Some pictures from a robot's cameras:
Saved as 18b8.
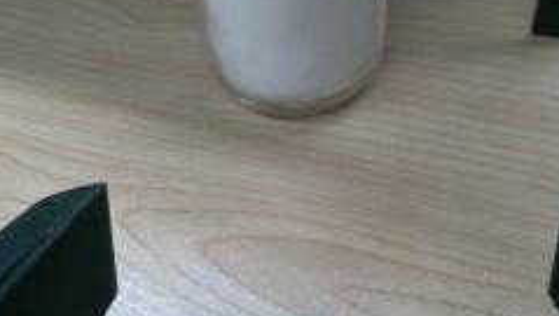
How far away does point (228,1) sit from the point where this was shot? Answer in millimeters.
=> 200
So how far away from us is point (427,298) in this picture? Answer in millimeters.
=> 162
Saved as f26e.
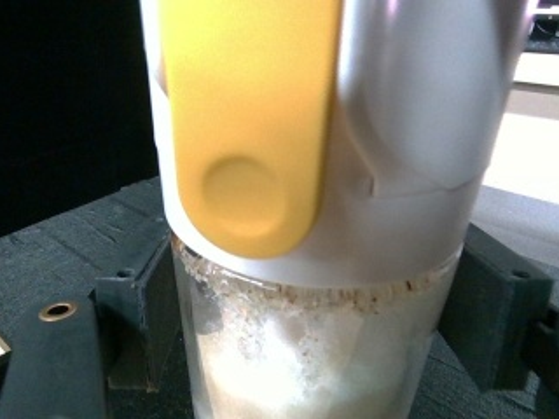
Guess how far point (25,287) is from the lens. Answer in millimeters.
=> 401
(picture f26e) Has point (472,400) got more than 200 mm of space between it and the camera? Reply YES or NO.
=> YES
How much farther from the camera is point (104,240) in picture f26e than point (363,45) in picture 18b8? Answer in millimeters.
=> 266
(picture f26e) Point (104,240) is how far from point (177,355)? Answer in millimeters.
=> 227
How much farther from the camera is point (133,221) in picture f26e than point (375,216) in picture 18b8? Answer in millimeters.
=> 350
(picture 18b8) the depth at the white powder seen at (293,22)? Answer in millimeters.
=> 200
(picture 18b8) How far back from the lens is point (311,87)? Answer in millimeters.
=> 221
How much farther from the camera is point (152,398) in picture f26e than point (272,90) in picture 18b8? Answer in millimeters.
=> 75
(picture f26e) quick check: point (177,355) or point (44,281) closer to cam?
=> point (177,355)
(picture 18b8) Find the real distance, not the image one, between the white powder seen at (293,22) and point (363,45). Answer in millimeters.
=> 38
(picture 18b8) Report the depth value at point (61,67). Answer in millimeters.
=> 278
